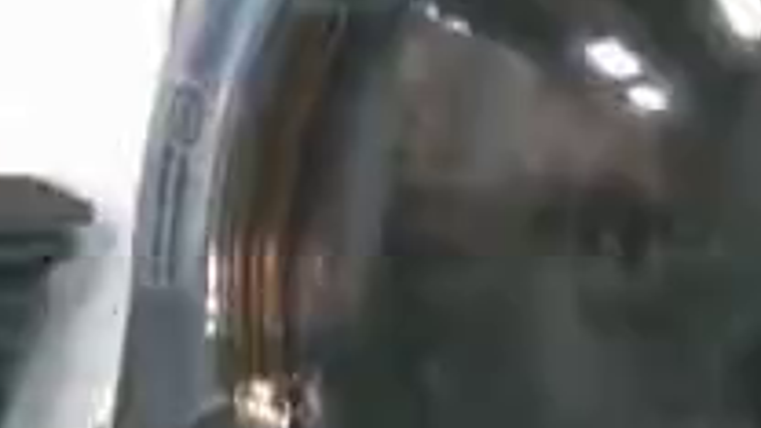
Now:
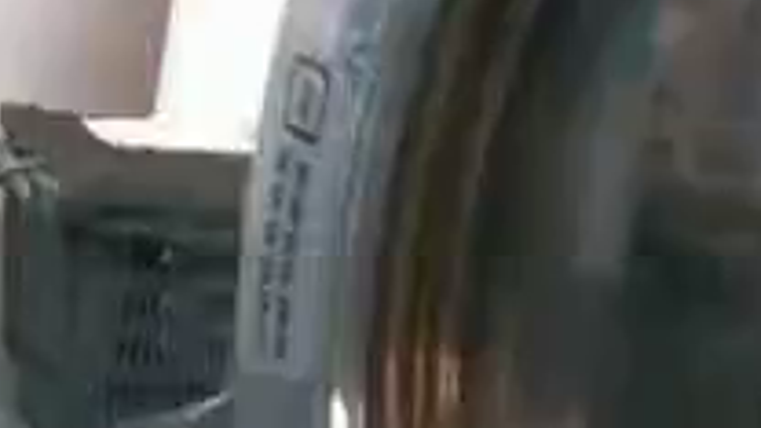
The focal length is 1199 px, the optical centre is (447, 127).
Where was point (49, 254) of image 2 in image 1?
out of view
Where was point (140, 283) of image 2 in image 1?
out of view
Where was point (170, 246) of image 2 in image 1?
out of view
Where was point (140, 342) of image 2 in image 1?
out of view
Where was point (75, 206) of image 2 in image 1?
out of view
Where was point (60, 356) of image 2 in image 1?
out of view
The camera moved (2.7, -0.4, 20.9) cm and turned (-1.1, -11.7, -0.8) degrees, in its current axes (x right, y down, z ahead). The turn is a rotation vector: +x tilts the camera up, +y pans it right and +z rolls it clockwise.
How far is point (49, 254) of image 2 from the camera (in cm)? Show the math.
In image 1: out of view, so can't triangulate
Depth ~ 150.2 cm
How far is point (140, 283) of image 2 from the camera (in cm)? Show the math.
In image 1: out of view, so can't triangulate
Depth ~ 149.4 cm
